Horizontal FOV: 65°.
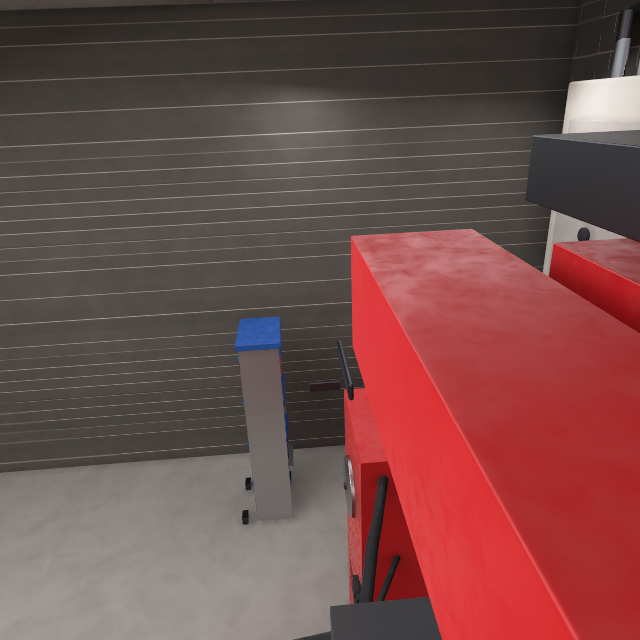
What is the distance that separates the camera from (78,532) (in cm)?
337.0

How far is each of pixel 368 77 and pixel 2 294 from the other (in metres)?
2.825

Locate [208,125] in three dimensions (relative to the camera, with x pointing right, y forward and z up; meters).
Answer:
(-0.693, 3.100, 1.209)

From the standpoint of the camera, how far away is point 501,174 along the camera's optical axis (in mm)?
3350

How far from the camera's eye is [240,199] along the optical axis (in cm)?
328.8

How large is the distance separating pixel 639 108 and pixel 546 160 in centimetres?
228.5

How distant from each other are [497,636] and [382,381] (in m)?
0.301

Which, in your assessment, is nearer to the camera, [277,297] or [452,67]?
[452,67]

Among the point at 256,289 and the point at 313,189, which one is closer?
the point at 313,189

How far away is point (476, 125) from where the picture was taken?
321.6 centimetres

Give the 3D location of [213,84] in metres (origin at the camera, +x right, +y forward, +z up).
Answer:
(-0.644, 3.013, 1.424)

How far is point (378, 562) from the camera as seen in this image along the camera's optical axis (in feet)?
6.586

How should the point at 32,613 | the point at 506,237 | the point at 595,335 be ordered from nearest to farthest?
the point at 595,335
the point at 32,613
the point at 506,237

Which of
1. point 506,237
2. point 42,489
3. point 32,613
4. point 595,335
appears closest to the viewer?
point 595,335

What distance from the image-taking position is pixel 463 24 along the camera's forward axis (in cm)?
298.6

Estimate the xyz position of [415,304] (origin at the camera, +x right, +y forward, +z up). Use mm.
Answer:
(89, 464, 14)

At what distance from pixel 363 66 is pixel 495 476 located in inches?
127.13

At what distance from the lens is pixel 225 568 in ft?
10.023

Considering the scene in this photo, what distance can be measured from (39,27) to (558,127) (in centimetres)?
320.9

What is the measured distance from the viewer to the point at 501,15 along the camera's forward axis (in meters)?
2.983

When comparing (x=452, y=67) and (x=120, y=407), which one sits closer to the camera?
(x=452, y=67)

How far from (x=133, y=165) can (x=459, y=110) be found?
2.100 metres

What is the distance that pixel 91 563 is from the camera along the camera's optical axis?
313.1 centimetres
